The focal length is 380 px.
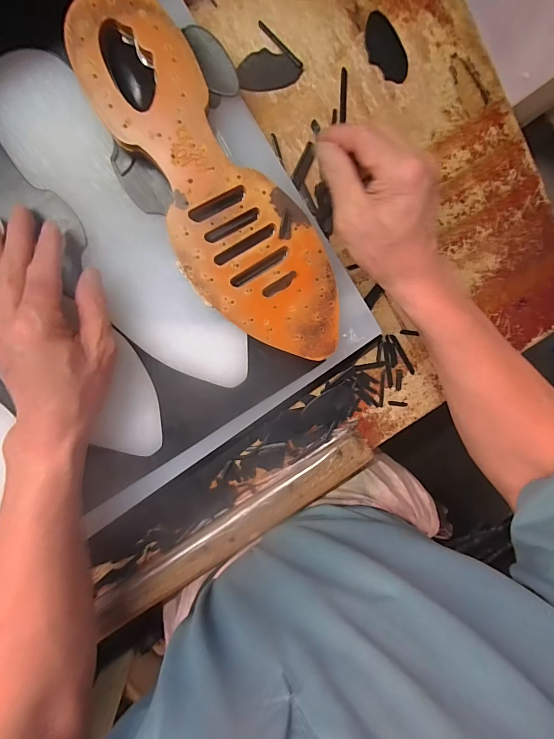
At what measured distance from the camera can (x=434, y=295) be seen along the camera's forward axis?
0.284m

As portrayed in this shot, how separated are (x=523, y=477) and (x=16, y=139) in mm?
484

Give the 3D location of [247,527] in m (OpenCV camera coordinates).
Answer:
(-0.030, 0.158, 0.377)

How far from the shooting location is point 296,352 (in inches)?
12.30

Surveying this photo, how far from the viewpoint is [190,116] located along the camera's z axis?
0.916 feet

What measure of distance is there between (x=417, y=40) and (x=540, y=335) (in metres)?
0.307

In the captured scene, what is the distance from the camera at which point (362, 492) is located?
1.407ft

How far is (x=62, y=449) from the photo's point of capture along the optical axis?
269 mm

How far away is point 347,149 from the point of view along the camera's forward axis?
277 millimetres

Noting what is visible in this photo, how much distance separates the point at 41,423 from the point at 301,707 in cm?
23.2

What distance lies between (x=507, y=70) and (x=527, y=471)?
1265 mm

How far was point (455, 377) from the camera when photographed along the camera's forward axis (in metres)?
0.303

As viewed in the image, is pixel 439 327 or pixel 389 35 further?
pixel 389 35

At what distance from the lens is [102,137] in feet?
0.969

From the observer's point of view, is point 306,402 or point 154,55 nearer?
point 154,55

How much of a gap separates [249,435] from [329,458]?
0.082 meters

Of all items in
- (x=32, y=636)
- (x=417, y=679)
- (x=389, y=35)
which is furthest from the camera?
(x=389, y=35)

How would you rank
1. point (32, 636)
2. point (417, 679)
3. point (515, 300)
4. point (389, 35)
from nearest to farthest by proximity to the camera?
point (417, 679)
point (32, 636)
point (389, 35)
point (515, 300)

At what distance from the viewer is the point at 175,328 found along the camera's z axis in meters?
0.323

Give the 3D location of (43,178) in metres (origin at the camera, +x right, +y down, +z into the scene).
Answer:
(-0.183, -0.150, 0.296)

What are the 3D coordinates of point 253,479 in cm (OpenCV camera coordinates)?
(-2.5, 11.5, 39.1)

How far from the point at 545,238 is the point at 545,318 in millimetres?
81

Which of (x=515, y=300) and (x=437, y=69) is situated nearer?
(x=437, y=69)
